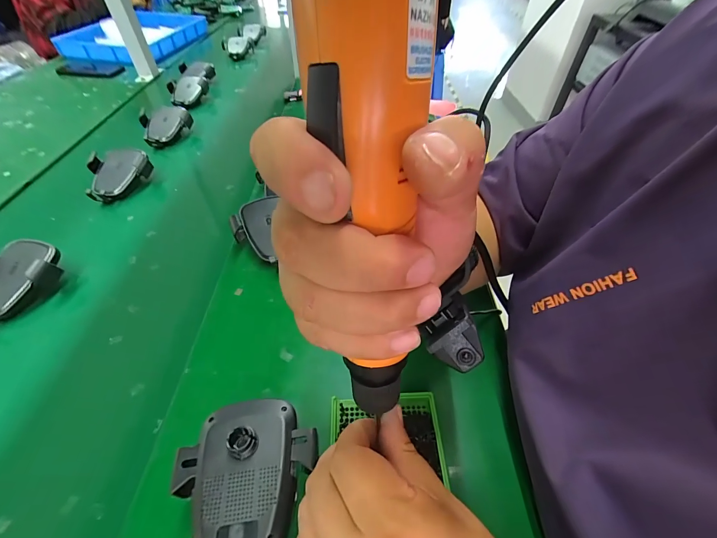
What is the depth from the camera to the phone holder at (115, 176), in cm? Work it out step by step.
Opposite edges: (87, 167), (153, 167)
Real size parallel to the image plane ≈ 11.3 cm
Apparent size = 153 − 87 = 66 px
Focal length ≈ 320 px
Distance = focal length × real size / apparent size = 320 × 11.3 / 66 = 54.8 cm
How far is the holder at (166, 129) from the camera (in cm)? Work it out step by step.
Opposite edges: (139, 121), (193, 121)
Real size parallel to the image plane ≈ 11.1 cm
Apparent size = 193 − 139 = 54 px
Distance = focal length × real size / apparent size = 320 × 11.1 / 54 = 65.8 cm
